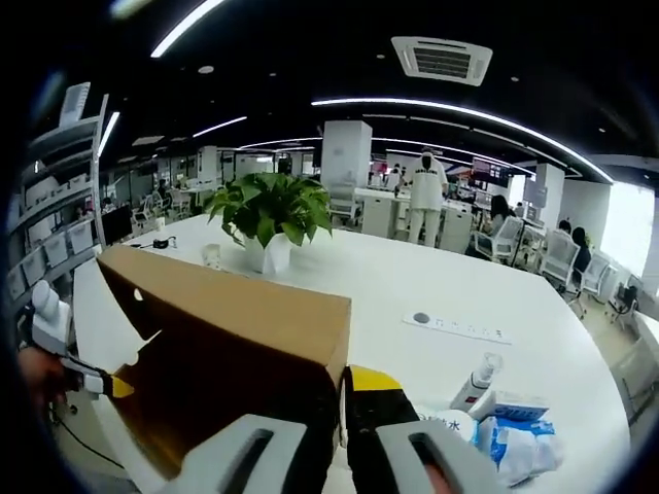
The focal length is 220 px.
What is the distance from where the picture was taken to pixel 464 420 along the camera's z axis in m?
0.178

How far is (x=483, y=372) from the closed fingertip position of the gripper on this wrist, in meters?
0.203

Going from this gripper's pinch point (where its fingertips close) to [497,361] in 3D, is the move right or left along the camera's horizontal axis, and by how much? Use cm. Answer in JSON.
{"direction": "right", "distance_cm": 18.8}

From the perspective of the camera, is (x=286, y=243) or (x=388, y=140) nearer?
(x=286, y=243)

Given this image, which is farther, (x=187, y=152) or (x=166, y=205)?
(x=187, y=152)

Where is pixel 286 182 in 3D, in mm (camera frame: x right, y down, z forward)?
(-141, -215, 523)

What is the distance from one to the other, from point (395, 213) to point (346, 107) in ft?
9.764

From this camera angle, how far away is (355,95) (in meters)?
3.154

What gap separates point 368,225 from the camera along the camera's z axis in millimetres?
3225

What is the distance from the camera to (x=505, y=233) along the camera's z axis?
7.236ft

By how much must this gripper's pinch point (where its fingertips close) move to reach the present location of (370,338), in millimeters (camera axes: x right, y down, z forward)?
(47, 91, 288)

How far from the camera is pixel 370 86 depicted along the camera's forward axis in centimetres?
284.3

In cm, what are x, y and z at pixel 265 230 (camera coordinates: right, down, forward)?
(-17.7, -8.2, 47.9)

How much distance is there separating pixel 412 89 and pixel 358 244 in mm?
3609

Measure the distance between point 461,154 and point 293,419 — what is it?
21.447 feet

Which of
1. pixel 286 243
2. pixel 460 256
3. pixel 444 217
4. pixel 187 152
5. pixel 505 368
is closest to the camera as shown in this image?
pixel 505 368

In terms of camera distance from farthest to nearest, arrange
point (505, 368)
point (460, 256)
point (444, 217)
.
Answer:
point (444, 217) → point (460, 256) → point (505, 368)

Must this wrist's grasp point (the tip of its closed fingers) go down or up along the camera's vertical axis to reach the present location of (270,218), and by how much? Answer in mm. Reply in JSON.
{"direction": "up", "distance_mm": 174}

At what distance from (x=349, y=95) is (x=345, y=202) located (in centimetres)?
224.6

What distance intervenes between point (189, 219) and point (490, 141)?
648.9 cm

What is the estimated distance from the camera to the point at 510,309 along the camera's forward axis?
0.510 m

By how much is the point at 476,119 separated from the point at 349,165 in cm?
334.4

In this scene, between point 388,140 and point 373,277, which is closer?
point 373,277

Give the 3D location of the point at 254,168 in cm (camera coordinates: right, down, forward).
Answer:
(-249.6, -280.5, 548.1)

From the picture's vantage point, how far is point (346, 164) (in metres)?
4.903

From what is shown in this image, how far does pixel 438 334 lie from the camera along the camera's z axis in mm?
425

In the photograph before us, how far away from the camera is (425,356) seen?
0.368m
